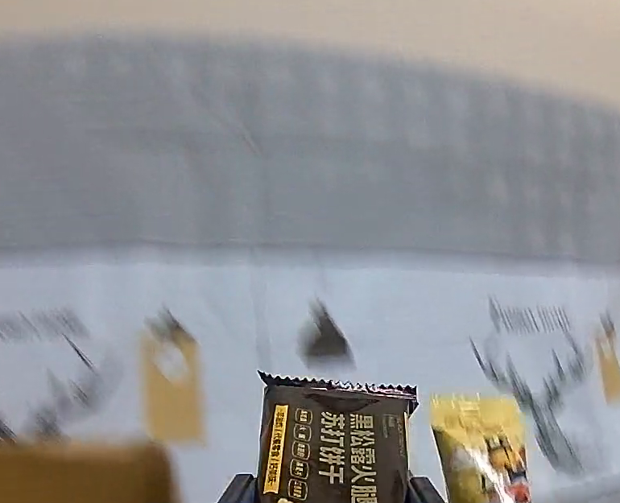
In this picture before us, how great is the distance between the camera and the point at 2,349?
0.536m

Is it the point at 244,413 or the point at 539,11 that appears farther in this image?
the point at 539,11

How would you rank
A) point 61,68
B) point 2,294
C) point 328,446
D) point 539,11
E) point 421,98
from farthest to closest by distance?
1. point 539,11
2. point 421,98
3. point 61,68
4. point 2,294
5. point 328,446

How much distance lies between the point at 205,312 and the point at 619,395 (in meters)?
0.588

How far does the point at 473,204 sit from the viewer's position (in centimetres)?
75.9

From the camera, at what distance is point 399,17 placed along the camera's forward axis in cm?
82.3

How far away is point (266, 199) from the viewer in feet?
2.216

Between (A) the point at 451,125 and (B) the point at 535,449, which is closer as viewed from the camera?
(B) the point at 535,449

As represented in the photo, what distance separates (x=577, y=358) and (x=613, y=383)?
0.261ft

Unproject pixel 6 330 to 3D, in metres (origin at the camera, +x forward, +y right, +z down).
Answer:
(0.545, -0.306, 0.069)

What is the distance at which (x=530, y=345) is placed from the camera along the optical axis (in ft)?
2.432

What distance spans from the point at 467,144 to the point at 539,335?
270mm

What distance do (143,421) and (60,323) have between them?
130 mm

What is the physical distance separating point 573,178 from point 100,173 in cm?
63.7

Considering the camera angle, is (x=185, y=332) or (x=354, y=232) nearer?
(x=185, y=332)

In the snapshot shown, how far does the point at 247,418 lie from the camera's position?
59.4 centimetres

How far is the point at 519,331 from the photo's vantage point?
74.4 centimetres

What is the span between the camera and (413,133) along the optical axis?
0.745 meters

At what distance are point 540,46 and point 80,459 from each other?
2.846ft

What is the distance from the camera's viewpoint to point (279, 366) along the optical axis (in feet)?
2.053

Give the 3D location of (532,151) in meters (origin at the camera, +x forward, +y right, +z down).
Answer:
(0.795, 0.308, -0.148)

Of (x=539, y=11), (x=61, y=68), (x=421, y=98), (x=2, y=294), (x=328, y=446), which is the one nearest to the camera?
(x=328, y=446)

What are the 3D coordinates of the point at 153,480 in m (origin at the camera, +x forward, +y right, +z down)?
(0.453, -0.131, 0.183)
